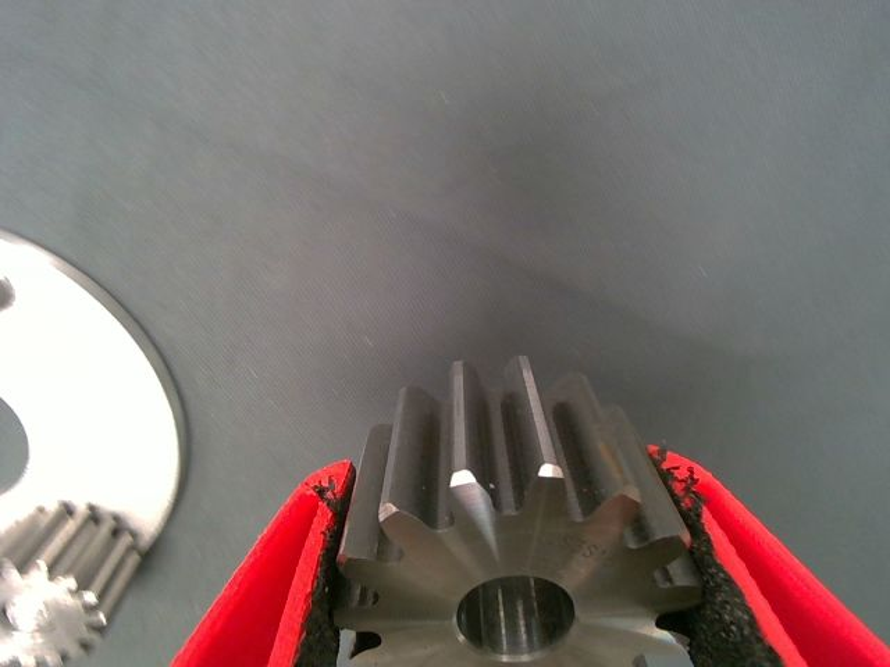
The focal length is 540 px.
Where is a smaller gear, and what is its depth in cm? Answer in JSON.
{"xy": [50, 621], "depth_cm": 15.7}
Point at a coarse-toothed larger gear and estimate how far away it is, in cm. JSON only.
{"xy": [518, 534], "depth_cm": 6.7}
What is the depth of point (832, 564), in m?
0.23
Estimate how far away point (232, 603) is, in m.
0.06
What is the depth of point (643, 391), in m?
0.20
